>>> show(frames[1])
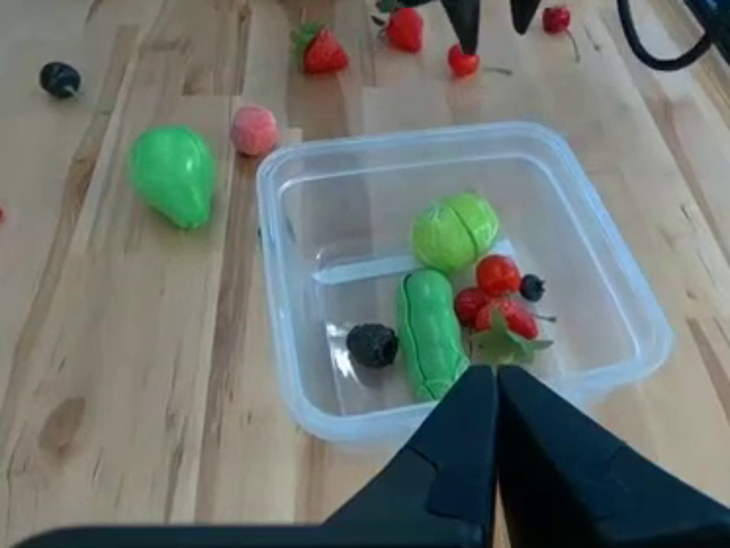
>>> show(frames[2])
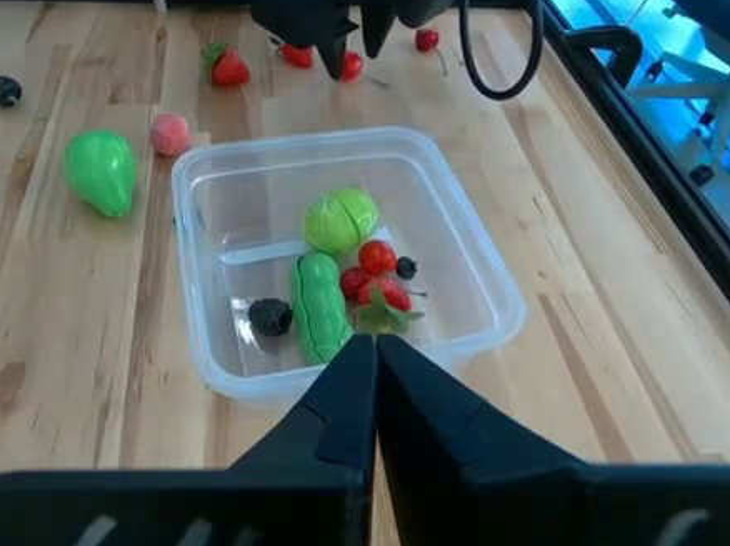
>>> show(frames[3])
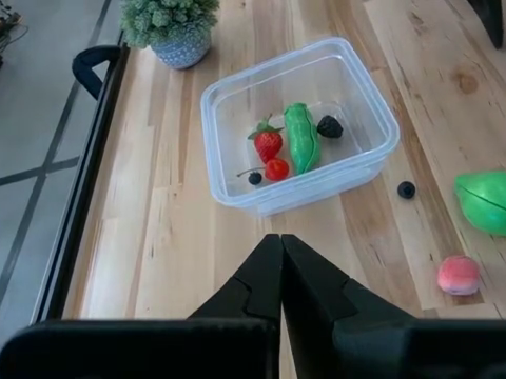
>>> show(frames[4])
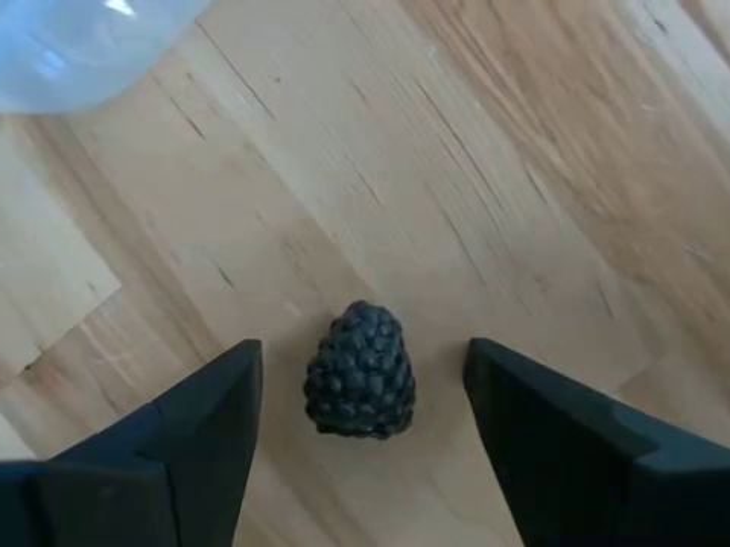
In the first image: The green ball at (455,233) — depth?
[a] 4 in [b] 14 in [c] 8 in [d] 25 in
[b]
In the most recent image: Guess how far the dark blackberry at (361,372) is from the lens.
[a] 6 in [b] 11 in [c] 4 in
[c]
